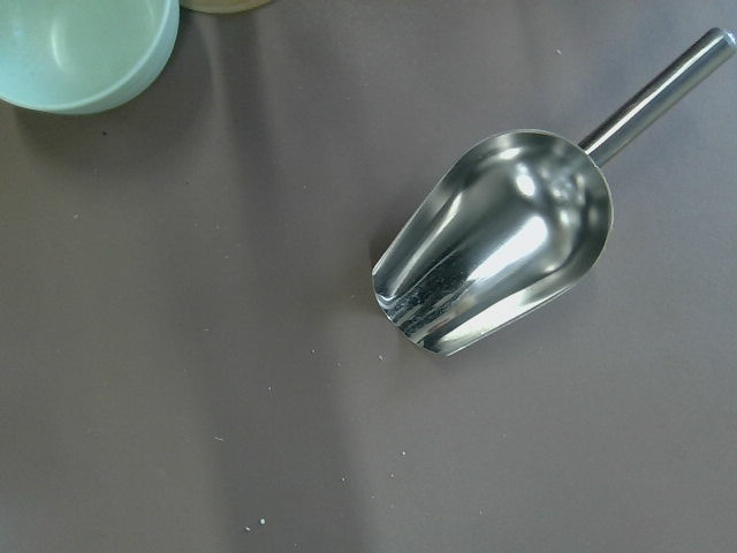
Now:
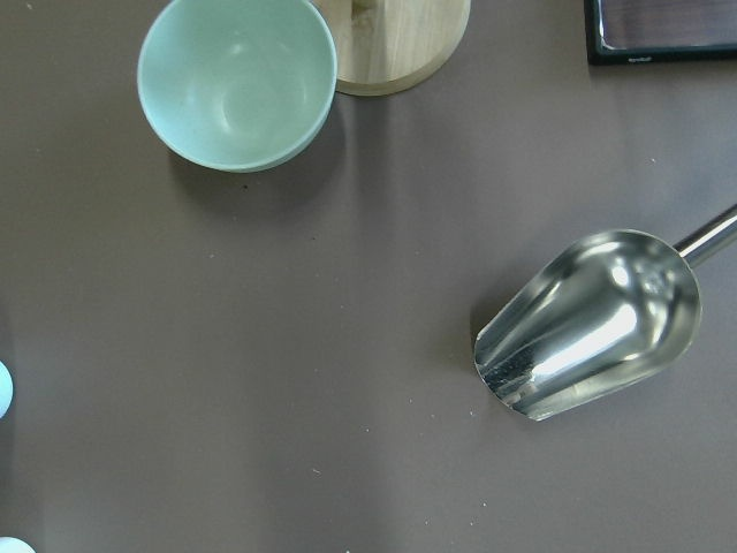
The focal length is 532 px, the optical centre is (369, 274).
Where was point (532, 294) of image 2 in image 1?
[431, 212]
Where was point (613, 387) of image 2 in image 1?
[526, 310]
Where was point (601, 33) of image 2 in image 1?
out of view
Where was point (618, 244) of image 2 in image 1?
[521, 149]
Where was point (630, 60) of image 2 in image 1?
out of view
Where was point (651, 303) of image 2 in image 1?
[562, 211]
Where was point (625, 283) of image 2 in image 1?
[532, 192]
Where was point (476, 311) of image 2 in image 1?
[375, 244]
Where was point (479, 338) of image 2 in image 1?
[378, 272]
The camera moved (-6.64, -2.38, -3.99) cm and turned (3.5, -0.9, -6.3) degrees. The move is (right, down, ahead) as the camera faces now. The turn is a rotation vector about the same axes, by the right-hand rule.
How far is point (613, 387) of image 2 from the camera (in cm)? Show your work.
Same point in image 1: (526, 310)
Lens distortion: small
Without the rotation = (526, 310) rotated by (-3.5, 0.9, 6.3) degrees = (529, 361)
Parallax in x = 529 - 613 = -84 px
Pixels from centre = 529 - 369 = 160 px
Depth = (focal length · move right - pixels from centre · move ahead) / parallax = (532 · (-6.64) - 160 · (-3.99)) / (-84) = (-3532.48 - (-638.4)) / (-84) = -2894.08 / (-84) = 34.5 cm
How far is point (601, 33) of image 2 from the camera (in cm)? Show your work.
Same point in image 1: out of view, so can't triangulate
Depth by eye ≈ 38.3 cm
